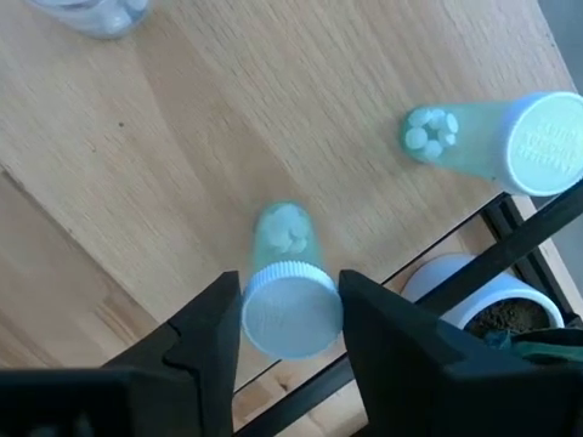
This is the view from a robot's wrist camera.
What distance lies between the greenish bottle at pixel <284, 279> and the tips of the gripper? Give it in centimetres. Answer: 1.7 cm.
